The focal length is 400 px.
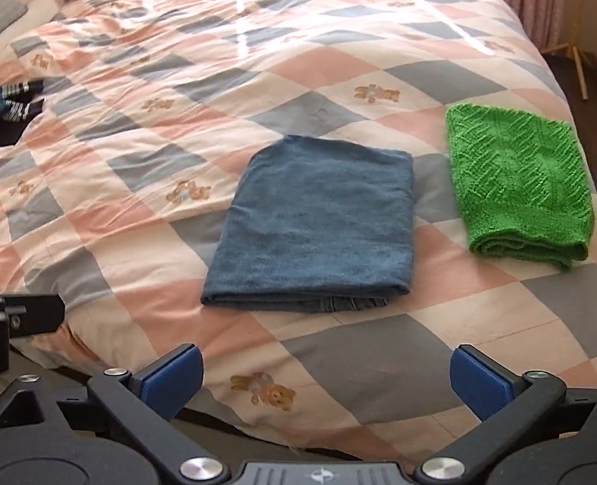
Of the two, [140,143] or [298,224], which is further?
[140,143]

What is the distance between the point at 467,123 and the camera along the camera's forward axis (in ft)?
1.837

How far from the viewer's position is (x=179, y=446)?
0.062 m

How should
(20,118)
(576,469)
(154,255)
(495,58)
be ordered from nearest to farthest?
(576,469)
(154,255)
(495,58)
(20,118)

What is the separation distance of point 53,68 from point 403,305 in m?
1.370

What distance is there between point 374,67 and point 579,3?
160.8cm

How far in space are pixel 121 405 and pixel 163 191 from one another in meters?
0.588

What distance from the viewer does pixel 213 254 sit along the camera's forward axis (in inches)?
20.41

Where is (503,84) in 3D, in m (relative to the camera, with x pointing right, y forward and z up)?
(0.384, 0.657, 0.303)

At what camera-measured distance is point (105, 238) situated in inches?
22.61

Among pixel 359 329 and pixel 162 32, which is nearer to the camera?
pixel 359 329

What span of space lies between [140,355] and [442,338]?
36.8 cm

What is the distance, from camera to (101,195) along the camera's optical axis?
0.648 m

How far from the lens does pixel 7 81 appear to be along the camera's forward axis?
1064mm

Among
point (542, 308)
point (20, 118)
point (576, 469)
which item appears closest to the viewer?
point (576, 469)

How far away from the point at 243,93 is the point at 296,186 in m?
0.340

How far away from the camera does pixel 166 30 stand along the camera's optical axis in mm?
1158

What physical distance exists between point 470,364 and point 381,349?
0.994ft

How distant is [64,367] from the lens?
0.536 m

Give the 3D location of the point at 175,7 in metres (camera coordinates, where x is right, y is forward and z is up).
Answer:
(-0.472, 1.284, 0.876)

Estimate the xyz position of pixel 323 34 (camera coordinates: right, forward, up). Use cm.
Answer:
(5.3, 85.0, 48.2)

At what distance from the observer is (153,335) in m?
0.470

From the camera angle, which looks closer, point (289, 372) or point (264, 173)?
point (289, 372)
